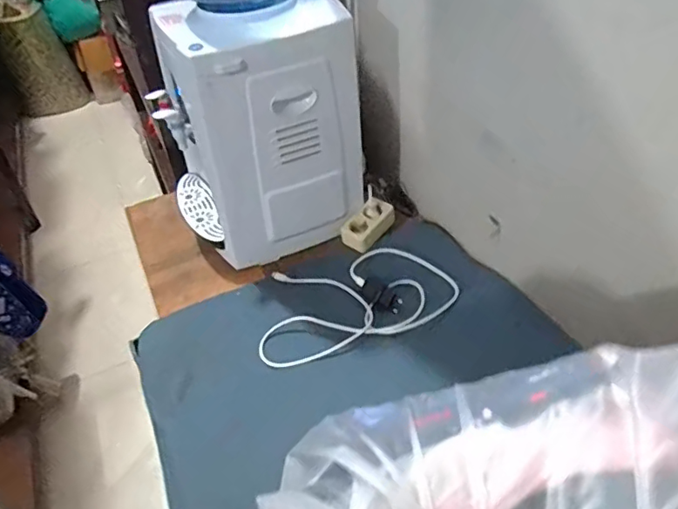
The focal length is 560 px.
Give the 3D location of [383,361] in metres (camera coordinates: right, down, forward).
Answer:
(0.066, 0.161, 0.851)

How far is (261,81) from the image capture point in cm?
85.2

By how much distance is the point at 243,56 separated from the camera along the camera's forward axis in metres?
0.82

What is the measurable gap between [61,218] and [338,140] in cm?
202.6

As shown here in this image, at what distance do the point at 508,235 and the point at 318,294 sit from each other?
33.1 cm

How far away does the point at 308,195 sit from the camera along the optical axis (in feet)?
3.35

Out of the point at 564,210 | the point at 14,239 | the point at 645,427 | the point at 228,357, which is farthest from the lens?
the point at 14,239

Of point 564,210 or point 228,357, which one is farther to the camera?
point 228,357

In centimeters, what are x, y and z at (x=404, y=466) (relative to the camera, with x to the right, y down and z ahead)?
(4.0, 12.8, 34.3)

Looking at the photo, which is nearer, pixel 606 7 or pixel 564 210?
pixel 606 7

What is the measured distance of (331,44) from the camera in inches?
34.47

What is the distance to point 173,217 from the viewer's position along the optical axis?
1219 millimetres

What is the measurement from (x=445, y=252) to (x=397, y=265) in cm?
10.8

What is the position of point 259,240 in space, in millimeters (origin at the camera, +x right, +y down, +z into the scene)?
(-148, -25, 1031)

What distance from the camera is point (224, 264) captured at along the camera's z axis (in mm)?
1135

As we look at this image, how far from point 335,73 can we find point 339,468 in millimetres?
709

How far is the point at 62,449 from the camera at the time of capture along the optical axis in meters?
1.61

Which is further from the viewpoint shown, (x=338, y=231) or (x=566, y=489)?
(x=338, y=231)

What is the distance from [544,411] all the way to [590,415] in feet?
0.09

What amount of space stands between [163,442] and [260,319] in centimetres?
24.3

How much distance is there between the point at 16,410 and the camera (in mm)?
1572

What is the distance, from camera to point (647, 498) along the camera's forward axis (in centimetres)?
29.9

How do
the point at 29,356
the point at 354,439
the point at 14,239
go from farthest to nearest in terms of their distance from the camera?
the point at 14,239 > the point at 29,356 > the point at 354,439
